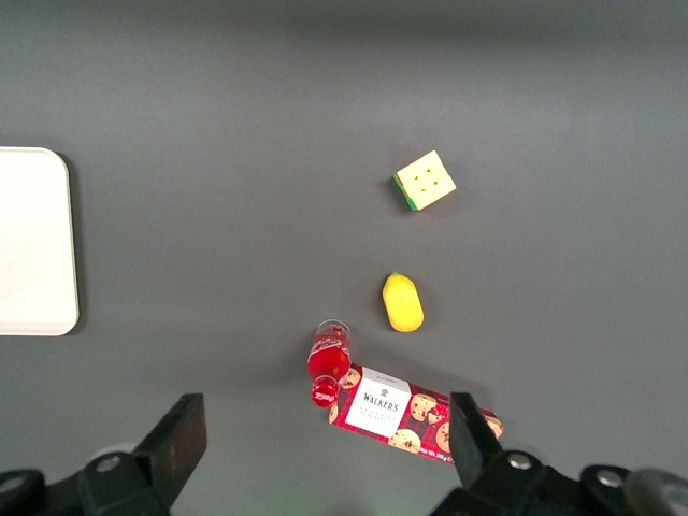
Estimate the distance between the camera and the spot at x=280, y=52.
557 millimeters
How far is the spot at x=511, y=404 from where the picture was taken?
631 millimeters
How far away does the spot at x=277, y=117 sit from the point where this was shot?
569 millimeters
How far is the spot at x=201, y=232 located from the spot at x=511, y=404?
529 millimeters
